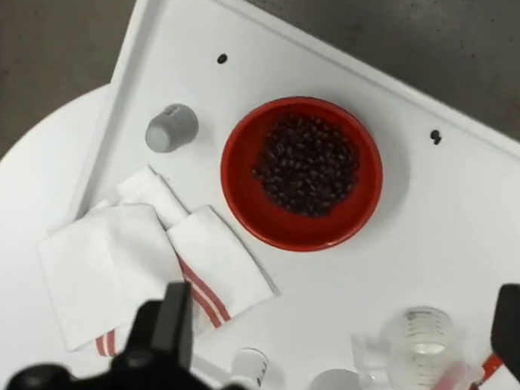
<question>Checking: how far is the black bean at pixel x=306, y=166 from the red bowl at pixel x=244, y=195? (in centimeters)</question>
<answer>7.4 cm.</answer>
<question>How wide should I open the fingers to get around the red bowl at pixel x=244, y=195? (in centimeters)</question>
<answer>16.2 cm.</answer>
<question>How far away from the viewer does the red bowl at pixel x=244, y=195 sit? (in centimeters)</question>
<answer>60.4 cm.</answer>
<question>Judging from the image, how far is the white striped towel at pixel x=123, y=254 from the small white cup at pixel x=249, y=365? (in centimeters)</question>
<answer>22.6 cm.</answer>
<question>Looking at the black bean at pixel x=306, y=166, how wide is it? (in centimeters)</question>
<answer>10.6 cm.</answer>
